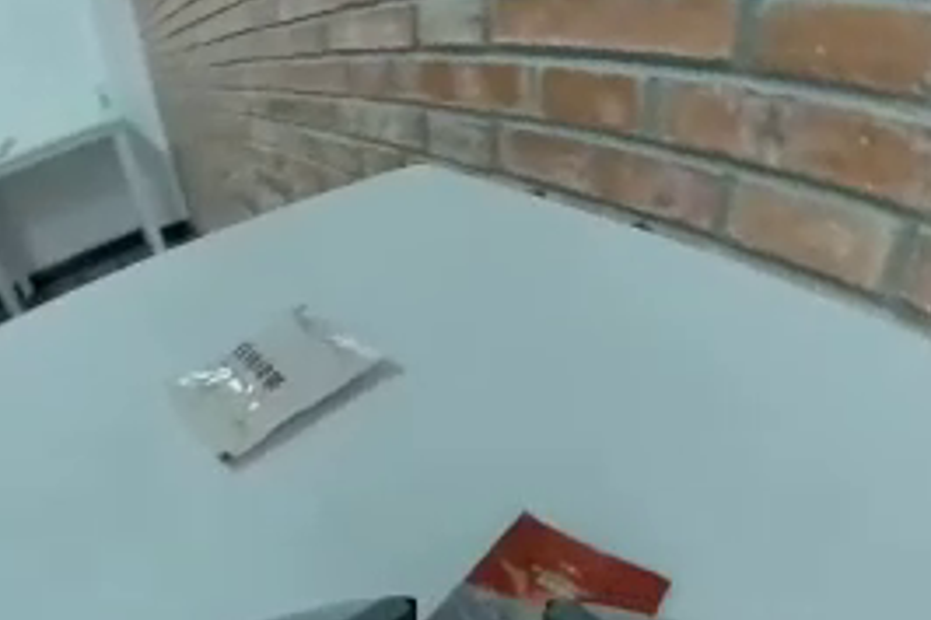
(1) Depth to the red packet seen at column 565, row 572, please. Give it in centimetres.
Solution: I'd say 17.4cm.
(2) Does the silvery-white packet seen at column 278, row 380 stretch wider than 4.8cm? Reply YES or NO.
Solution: YES.
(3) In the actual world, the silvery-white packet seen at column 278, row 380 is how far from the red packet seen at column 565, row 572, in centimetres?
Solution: Somewhere around 17.4cm.
